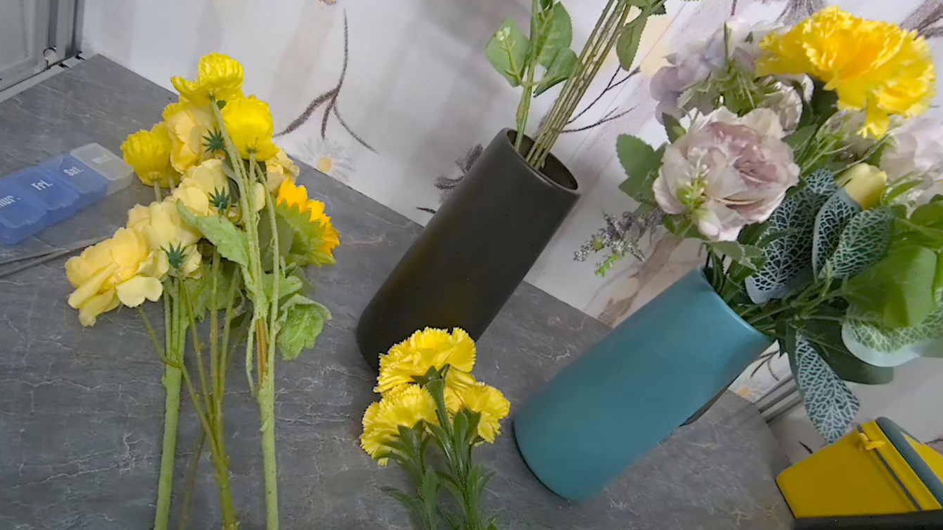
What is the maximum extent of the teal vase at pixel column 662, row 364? 7.8 inches
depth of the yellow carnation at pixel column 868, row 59 8.5 inches
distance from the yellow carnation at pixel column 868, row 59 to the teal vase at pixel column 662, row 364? 7.8 inches
